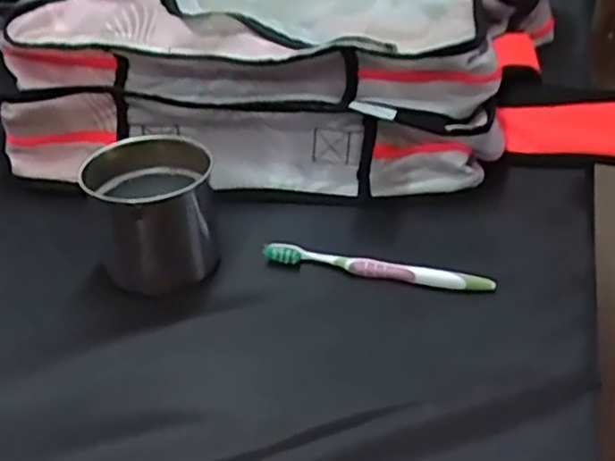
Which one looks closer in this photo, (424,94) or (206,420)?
(206,420)

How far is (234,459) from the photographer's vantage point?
388 millimetres

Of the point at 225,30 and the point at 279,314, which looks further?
the point at 225,30

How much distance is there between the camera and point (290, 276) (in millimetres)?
540

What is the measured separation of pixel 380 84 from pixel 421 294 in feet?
0.865

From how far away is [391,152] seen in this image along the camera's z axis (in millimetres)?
673

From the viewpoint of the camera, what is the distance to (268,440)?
0.399 metres

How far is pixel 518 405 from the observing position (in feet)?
1.395

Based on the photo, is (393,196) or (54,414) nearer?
(54,414)

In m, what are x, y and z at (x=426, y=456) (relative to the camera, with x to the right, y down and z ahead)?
(0.072, 0.137, 0.393)

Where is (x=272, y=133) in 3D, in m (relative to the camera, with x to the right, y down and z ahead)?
(-0.035, -0.097, 0.649)

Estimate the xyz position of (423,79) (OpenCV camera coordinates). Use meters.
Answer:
(0.119, -0.155, 0.669)

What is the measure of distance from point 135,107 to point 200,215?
0.170 metres

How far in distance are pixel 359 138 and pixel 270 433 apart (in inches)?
12.69

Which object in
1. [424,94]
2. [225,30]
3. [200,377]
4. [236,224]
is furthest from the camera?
[225,30]

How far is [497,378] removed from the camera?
0.438m

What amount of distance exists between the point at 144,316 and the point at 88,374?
2.77 inches

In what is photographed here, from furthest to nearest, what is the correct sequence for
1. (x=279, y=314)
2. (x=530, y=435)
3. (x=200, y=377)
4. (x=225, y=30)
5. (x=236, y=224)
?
(x=225, y=30) → (x=236, y=224) → (x=279, y=314) → (x=200, y=377) → (x=530, y=435)

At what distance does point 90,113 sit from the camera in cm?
63.0

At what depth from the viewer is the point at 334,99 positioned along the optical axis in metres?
0.649

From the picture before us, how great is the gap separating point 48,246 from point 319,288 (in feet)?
0.773

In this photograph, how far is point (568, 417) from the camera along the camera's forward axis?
1.389 ft

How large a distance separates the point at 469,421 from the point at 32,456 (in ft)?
0.904
